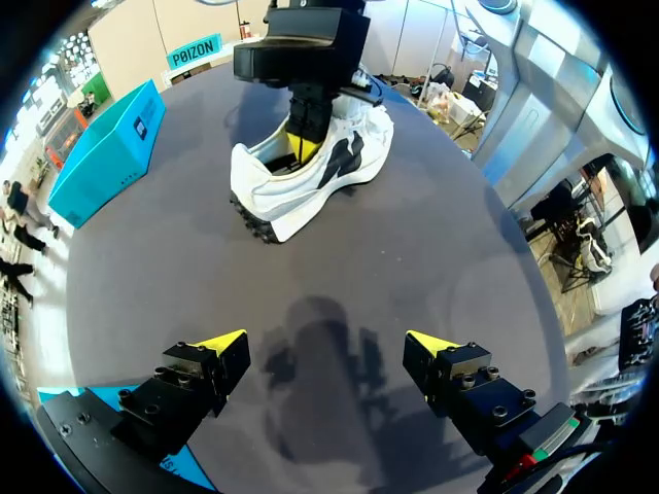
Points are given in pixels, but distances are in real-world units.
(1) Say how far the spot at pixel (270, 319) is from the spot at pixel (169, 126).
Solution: Approximately 57.5 cm.
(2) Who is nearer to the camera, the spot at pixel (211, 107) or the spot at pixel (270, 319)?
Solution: The nearer one is the spot at pixel (270, 319).
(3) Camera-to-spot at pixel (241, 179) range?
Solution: 18.9 cm from the camera.
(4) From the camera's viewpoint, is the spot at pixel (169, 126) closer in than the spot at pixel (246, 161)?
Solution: nope
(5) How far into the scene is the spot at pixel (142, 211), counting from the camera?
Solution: The spot at pixel (142, 211) sits about 28.7 cm away.
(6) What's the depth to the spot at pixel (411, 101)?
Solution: 178.4 cm, roughly.
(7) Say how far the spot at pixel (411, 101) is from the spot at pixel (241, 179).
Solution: The distance is about 242.0 cm.
